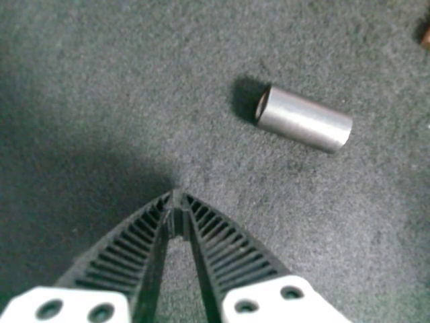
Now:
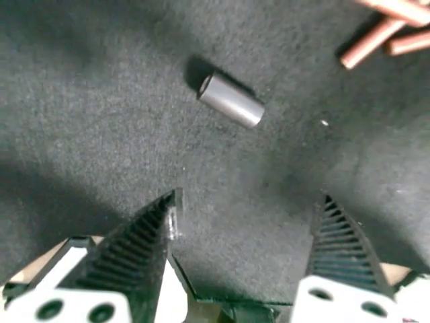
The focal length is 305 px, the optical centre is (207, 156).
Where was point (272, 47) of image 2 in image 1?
[334, 46]
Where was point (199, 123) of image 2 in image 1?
[263, 165]
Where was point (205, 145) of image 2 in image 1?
[277, 195]
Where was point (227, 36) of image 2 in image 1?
[275, 44]
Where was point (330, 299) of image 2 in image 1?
on the gripper
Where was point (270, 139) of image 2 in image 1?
[365, 168]
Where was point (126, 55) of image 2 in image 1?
[154, 94]
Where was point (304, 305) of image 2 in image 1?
on the gripper
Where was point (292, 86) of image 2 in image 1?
[373, 89]
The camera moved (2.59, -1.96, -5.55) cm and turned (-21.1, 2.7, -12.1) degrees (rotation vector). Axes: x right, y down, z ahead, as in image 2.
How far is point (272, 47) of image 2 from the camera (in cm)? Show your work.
In image 1: (334, 46)
Lens distortion: small
With the camera's turn undone = (334, 46) rotated by (21.1, -2.7, 12.1) degrees = (380, -65)
Shift in y = -65 - 47 = -112 px
Pixels from centre = -65 - 156 = -221 px
Depth = (focal length * move down - pixels from centre * move ahead) / shift = (305 * (-1.96) - (-221) * (-5.55)) / (-112) = (-597.8 - 1226.55) / (-112) = -1824.35 / (-112) = 16.3 cm
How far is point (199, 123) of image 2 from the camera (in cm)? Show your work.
In image 1: (263, 165)
Lens distortion: small
With the camera's turn undone = (263, 165) rotated by (21.1, -2.7, 12.1) degrees = (260, 61)
Shift in y = 61 - 123 = -62 px
Pixels from centre = 61 - 156 = -95 px
Depth = (focal length * move down - pixels from centre * move ahead) / shift = (305 * (-1.96) - (-95) * (-5.55)) / (-62) = (-597.8 - 527.25) / (-62) = -1125.05 / (-62) = 18.1 cm
